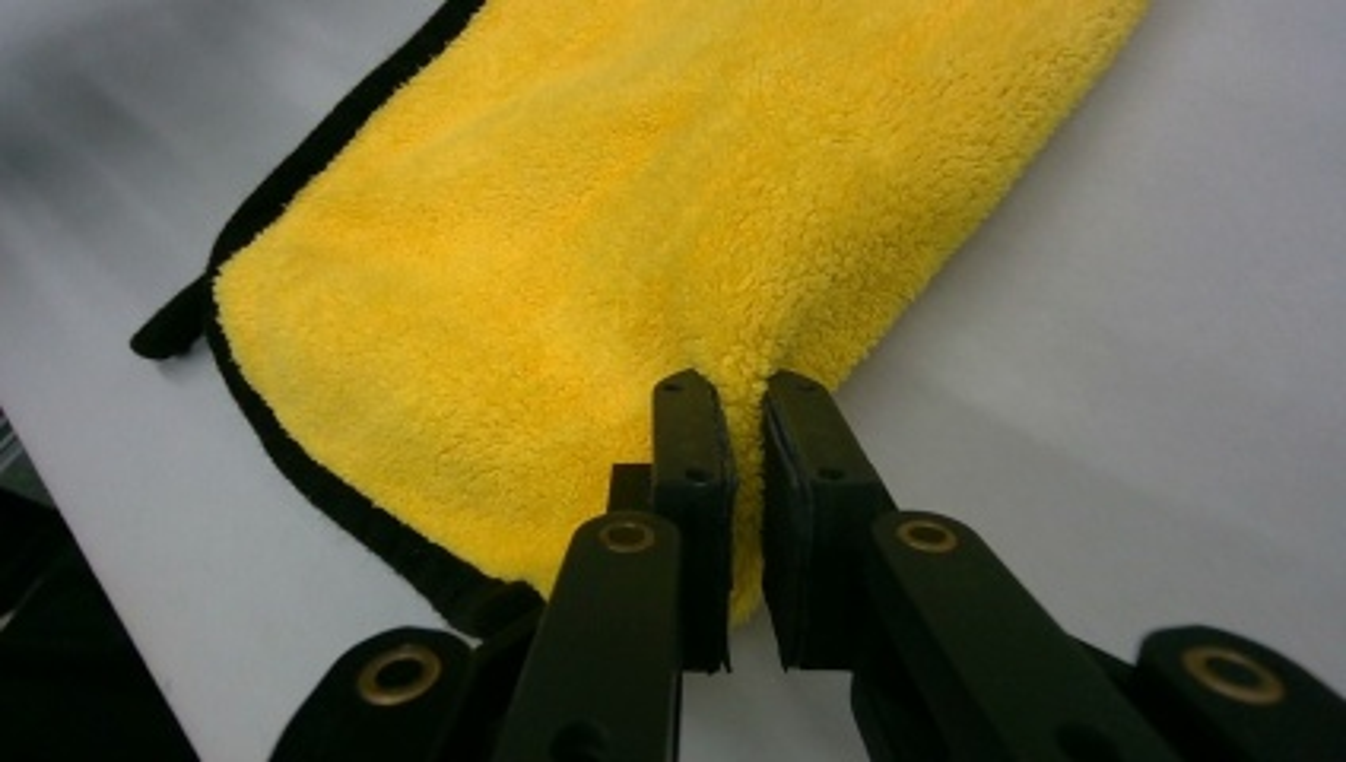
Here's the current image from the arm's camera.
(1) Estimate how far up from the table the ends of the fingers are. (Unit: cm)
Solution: About 2.1 cm.
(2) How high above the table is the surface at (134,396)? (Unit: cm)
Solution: About 0.0 cm.
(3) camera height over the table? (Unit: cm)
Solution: About 12.6 cm.
